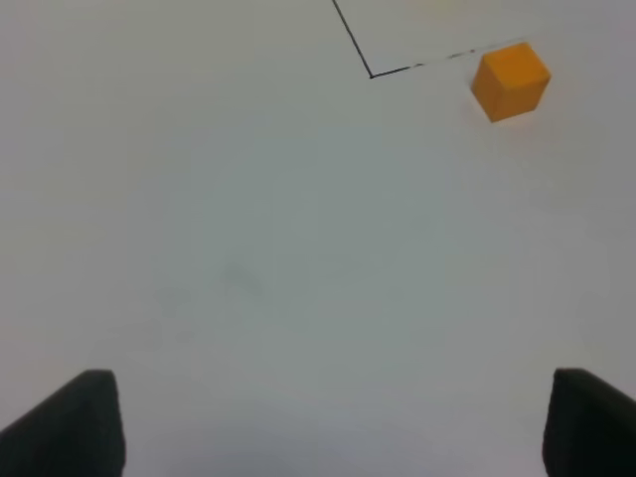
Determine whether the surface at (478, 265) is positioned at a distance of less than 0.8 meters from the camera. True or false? true
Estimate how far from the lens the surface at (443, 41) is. approximately 0.534 meters
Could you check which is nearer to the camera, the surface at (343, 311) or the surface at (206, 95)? the surface at (343, 311)
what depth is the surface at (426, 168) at approximately 0.471 meters
